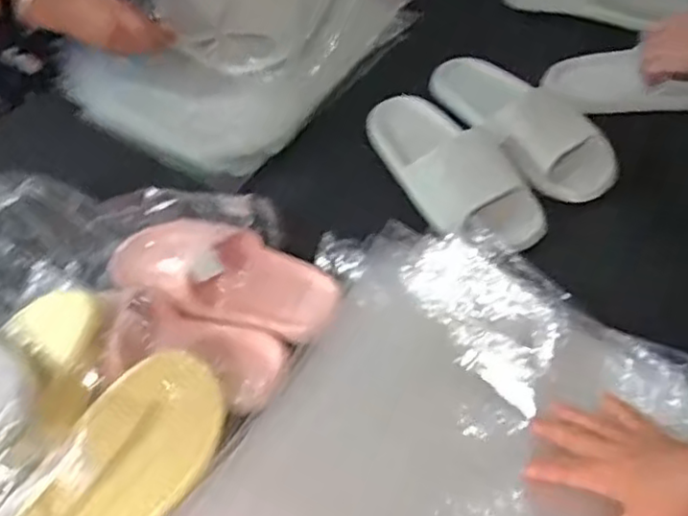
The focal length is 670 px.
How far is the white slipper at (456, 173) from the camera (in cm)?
79.8
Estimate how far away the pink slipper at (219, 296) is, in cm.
68.7
